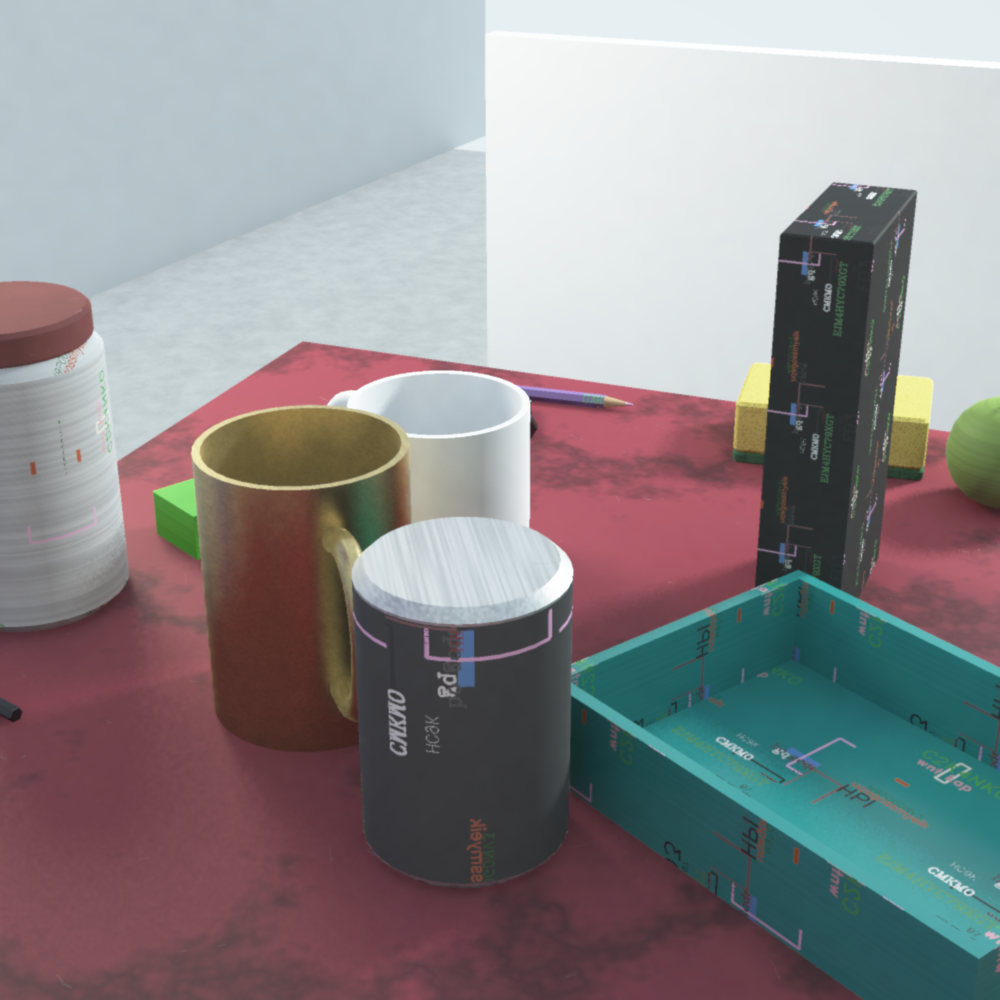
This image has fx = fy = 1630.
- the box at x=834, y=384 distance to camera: 0.664 metres
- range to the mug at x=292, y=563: 0.602 metres
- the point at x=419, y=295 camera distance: 4.217 metres
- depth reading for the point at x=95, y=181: 4.144 metres
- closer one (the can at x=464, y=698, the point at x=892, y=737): the can at x=464, y=698
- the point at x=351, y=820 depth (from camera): 0.597 metres
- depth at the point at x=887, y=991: 0.501 metres
